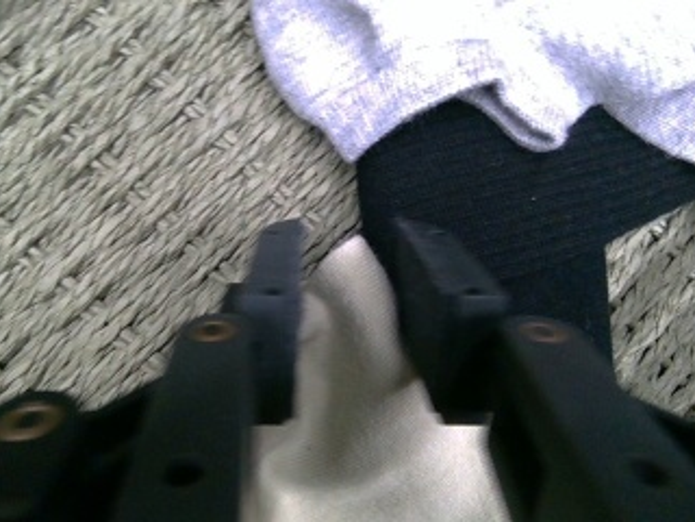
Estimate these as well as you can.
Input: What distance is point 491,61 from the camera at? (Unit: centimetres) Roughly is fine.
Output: Close to 10 cm.
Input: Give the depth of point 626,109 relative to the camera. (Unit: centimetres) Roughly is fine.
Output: Estimated at 13 cm.
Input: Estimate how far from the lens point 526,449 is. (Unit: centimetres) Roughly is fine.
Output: The camera is 6 cm from point 526,449.
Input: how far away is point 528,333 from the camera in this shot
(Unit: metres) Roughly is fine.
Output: It's about 0.07 m away.
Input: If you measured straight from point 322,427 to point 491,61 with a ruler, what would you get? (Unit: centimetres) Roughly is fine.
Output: Roughly 9 cm.
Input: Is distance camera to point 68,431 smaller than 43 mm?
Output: no
